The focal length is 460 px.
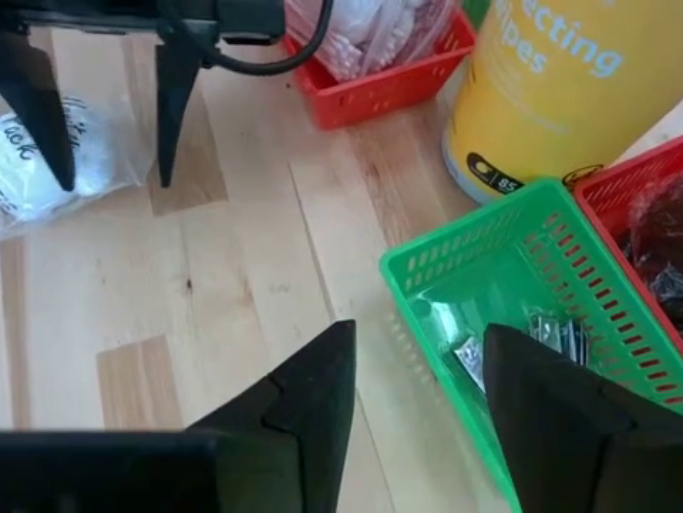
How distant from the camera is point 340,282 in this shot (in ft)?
0.93

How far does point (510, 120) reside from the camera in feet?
0.74

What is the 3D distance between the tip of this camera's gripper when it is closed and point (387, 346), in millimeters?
165

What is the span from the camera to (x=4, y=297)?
0.901 feet

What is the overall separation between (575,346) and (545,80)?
0.15 metres

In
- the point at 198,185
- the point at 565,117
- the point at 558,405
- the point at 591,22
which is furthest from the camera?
the point at 198,185

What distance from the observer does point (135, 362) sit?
0.865 ft

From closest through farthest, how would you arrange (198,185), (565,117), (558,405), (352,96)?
1. (558,405)
2. (565,117)
3. (352,96)
4. (198,185)

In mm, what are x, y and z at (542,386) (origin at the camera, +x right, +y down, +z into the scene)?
(33, 21, 73)

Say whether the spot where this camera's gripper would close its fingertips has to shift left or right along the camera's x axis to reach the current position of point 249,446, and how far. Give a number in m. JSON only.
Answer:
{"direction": "left", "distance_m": 0.027}

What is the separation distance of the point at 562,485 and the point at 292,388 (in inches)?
1.73

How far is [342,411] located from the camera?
8.7 cm

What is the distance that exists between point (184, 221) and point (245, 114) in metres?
0.09

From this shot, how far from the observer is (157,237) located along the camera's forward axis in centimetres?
28.9

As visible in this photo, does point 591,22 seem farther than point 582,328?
No

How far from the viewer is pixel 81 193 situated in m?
0.28

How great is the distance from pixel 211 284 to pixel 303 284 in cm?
5.4

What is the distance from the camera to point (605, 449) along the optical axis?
5.7 centimetres

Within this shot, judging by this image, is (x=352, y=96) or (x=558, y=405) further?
(x=352, y=96)

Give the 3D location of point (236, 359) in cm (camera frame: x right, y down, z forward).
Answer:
(-5.8, 5.8, 26.5)

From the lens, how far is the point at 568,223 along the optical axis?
24.4 cm

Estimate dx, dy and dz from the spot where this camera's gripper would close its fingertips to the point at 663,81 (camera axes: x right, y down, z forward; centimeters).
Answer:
(11.1, -8.9, 6.7)

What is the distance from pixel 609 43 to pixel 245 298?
0.22 m

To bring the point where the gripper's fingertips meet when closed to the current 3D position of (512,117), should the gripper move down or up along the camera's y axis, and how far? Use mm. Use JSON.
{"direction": "up", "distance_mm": 88}

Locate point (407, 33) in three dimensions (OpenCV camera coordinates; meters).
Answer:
(0.043, -0.145, 0.299)

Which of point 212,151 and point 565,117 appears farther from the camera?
point 212,151
